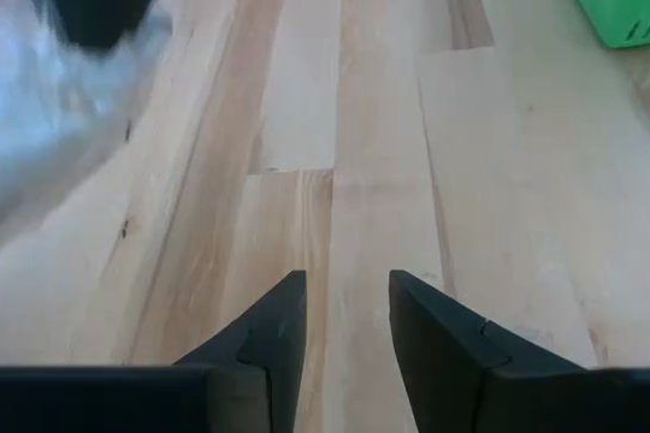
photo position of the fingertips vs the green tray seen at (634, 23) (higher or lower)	lower
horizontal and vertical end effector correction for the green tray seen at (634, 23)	right by 13 cm and up by 8 cm
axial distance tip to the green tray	10 cm
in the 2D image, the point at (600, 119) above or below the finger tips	above
